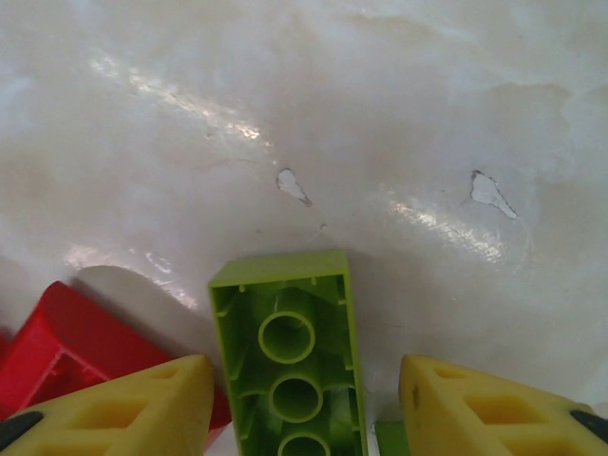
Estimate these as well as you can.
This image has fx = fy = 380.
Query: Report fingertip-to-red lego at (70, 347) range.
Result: 2.3 in
